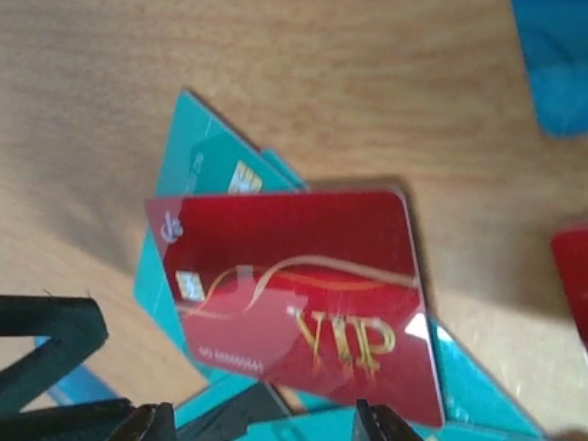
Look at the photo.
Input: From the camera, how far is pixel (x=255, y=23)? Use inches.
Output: ~4.6 inches
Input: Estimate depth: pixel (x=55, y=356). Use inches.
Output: ~6.8 inches
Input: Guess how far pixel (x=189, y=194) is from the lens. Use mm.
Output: ~149 millimeters
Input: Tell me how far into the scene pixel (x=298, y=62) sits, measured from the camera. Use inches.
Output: ~4.4 inches
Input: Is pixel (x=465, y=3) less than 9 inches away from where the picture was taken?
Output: yes
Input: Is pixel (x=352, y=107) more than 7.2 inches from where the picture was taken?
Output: no
